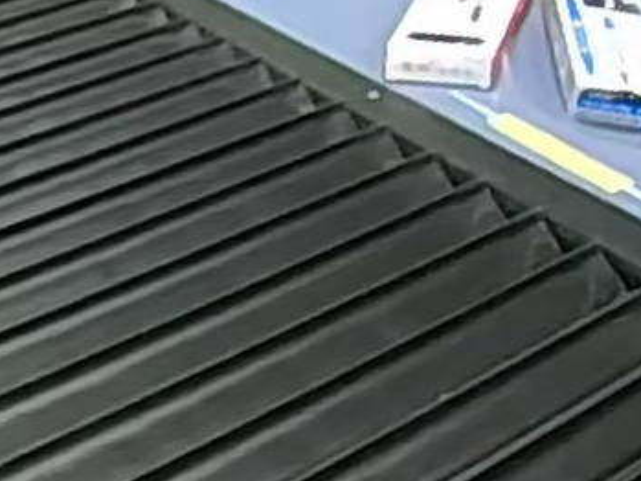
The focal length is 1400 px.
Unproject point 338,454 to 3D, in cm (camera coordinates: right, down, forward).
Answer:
(0.9, 9.6, 63.0)

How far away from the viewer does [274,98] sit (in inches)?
36.39

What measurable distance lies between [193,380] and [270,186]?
0.607ft

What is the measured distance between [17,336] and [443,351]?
213 mm

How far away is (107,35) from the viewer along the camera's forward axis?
40.68 inches

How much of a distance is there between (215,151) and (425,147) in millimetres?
130

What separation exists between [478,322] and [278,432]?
131mm

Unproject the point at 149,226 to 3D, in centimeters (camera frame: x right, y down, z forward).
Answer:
(-9.5, -0.8, 79.5)

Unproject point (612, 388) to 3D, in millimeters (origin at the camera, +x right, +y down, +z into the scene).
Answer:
(143, 72, 675)

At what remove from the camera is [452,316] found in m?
0.71

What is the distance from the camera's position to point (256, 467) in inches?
24.42

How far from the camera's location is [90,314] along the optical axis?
2.354 feet

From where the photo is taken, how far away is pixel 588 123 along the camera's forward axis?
3.081 feet

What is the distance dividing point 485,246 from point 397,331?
0.300 feet

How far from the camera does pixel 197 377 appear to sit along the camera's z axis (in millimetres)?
667

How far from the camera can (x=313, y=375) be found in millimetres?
675

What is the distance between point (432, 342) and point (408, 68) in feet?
0.93

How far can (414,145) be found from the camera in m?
0.86
